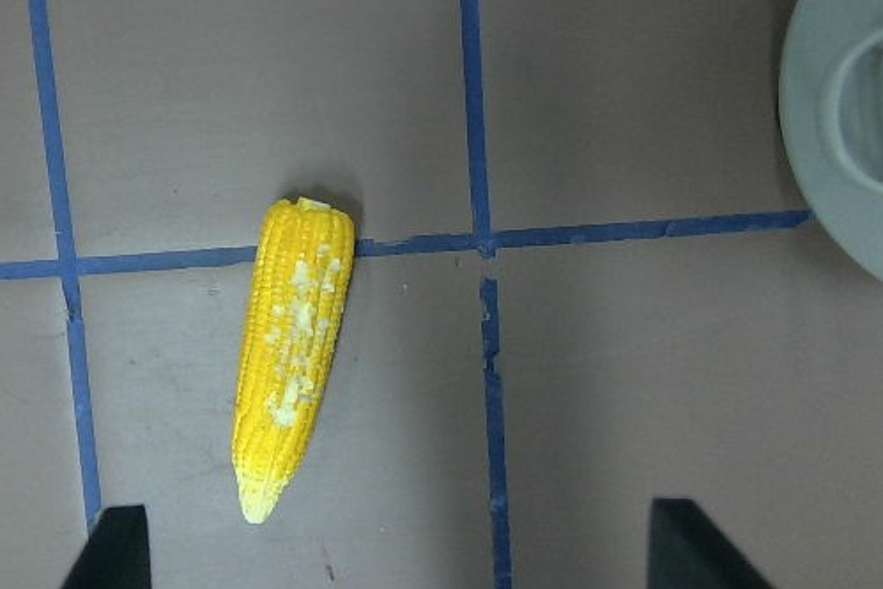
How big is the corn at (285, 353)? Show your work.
Real size ~ 18.3 cm
Endpoints: (252, 522), (316, 201)
Size in the image = sqrt((316 - 252)**2 + (522 - 201)**2) = 327 px
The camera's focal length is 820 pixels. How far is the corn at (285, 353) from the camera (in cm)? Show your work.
Distance from the camera = focal length * real size / size in the image = 820 * 18.3 / 327 = 45.9 cm
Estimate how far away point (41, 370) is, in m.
0.480
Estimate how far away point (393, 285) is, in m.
0.472
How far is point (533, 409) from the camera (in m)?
0.478
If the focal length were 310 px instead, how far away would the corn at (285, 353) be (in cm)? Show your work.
Distance from the camera = focal length * real size / size in the image = 310 * 18.3 / 327 = 17.3 cm
